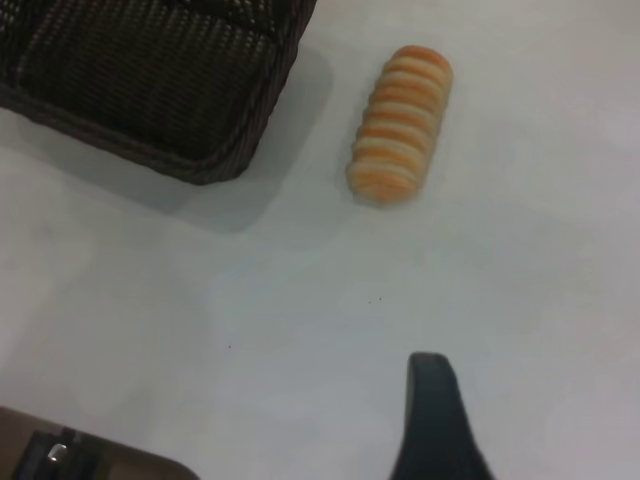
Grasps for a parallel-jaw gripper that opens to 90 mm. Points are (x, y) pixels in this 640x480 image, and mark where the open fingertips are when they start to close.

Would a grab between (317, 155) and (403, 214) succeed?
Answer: No

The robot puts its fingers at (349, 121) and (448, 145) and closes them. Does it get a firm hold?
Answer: Yes

